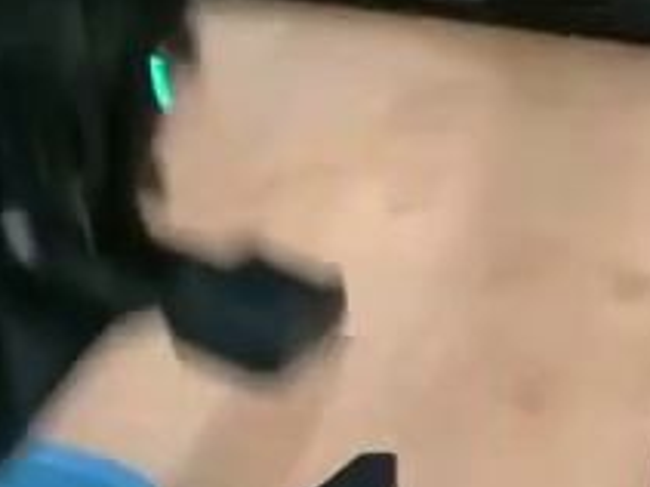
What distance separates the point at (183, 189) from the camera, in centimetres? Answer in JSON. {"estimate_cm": 56.1}
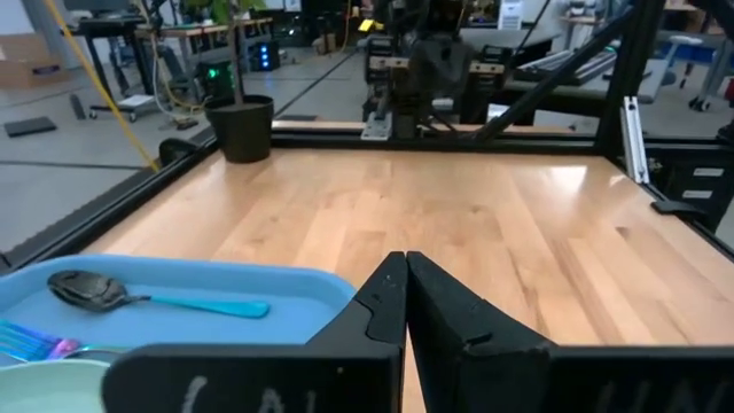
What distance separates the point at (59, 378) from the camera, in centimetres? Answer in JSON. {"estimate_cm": 25.4}
